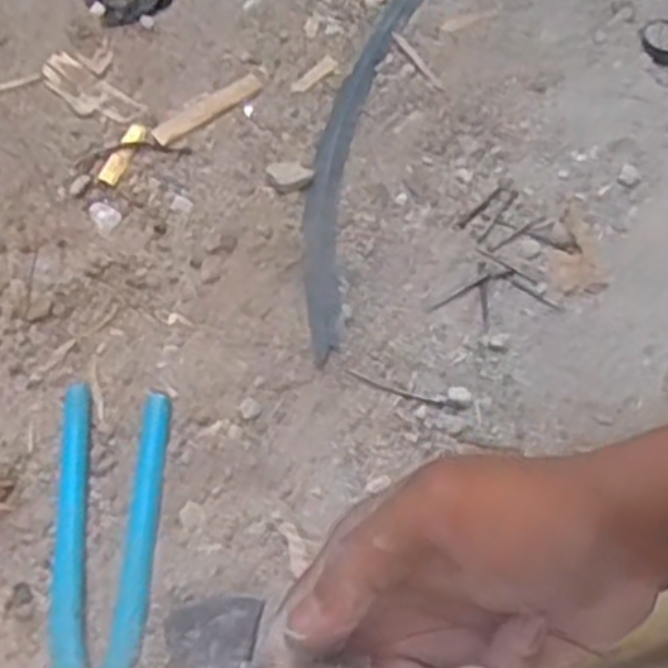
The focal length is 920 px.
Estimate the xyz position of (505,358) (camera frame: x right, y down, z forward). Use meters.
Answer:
(0.112, 0.016, 0.600)

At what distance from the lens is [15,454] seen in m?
0.565

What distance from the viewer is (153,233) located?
654 mm

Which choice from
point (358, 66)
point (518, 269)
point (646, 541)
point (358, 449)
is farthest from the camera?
point (358, 66)

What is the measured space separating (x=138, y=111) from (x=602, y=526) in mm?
549

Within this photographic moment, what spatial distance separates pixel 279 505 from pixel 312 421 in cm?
5.8

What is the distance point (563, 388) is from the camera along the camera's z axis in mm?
586

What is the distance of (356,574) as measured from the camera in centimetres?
26.1

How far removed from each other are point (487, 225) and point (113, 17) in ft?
1.177

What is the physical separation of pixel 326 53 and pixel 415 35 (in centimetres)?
7.5

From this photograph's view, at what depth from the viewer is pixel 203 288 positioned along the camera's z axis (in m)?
0.634

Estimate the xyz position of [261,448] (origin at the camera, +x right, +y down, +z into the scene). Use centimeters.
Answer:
(-4.4, 7.0, 56.9)

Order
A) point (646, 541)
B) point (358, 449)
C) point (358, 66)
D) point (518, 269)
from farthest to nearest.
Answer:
point (358, 66), point (518, 269), point (358, 449), point (646, 541)

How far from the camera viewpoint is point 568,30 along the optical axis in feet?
2.509

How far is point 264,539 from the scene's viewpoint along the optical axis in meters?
0.540

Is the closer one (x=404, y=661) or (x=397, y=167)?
(x=404, y=661)

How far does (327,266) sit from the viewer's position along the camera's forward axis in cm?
63.6

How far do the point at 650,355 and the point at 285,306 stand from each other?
9.52 inches

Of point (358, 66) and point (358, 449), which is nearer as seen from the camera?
point (358, 449)

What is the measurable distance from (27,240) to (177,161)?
12.0 cm

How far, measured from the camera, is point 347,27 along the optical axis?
0.768 m

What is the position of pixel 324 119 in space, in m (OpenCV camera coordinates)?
(-0.006, -0.163, 0.710)

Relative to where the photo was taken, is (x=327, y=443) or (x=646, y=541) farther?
(x=327, y=443)
